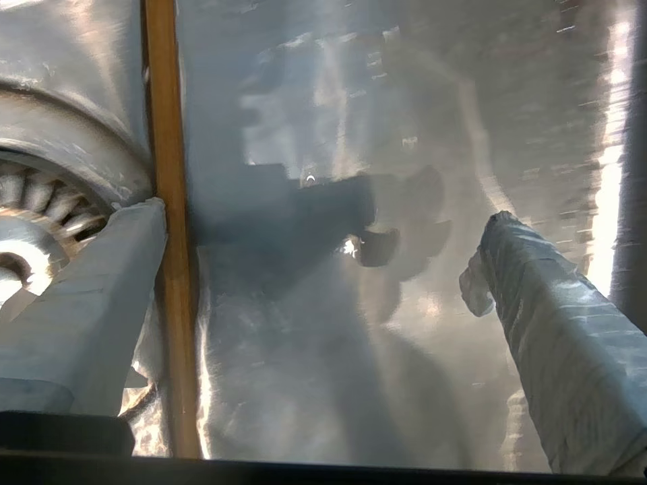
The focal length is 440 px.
<question>Checking: how far is the spot at <71, 133> from my camera right now, in meters? Number only.</question>
<answer>0.127</answer>
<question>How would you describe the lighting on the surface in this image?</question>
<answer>It is uneven, with bright glare and highlights alongside dark, shadowy patches.</answer>
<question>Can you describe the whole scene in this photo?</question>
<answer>Two pale, wrapped-looking gripper fingers reach in from the left and right over a shiny, silvery metal surface that shows dark shadows or reflections. A narrow orange-brown strip runs up the left part of the view. Beyond it, at the left edge, is a round metal fitting with a ring of ridges, which looks like a sink drain.</answer>
